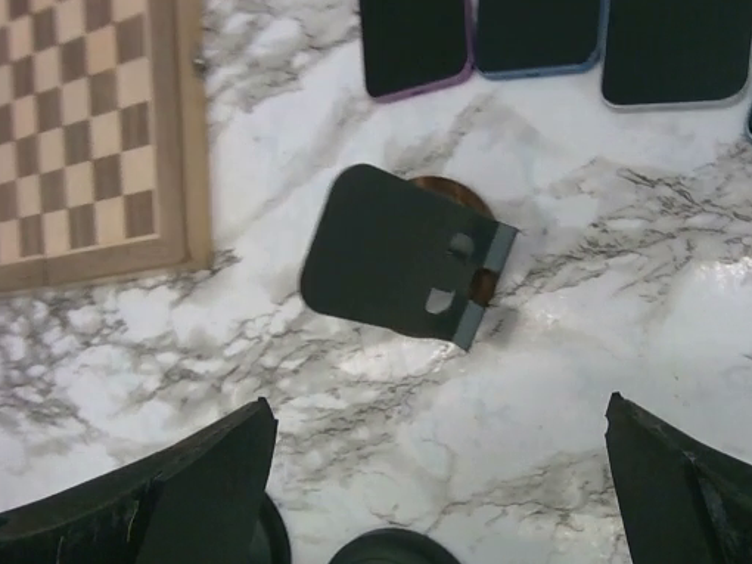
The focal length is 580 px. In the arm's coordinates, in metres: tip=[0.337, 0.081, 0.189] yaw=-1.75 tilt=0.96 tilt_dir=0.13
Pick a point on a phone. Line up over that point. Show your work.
Phone: pixel (415, 19)
Where the gripper would land: (579, 380)
Gap right in the image ≈ -0.090 m
Gap up in the image ≈ 0.209 m
Image right, in the arm's axes = (cos(yaw), sin(yaw)) = (cos(-1.75), sin(-1.75)) = (-0.178, -0.984)
Image up, in the arm's axes = (-sin(yaw), cos(yaw)) = (0.984, -0.178)
Move = gap right × image right + gap up × image up = -0.090 × (-0.178, -0.984) + 0.209 × (0.984, -0.178) = (0.222, 0.051) m
Goal = tip + move = (0.337, 0.081) + (0.222, 0.051) = (0.559, 0.132) m
Distance to move = √(0.222² + 0.051²) = 0.228 m
Lined up already (within 0.02 m)? 0.228 ≥ 0.02, so no
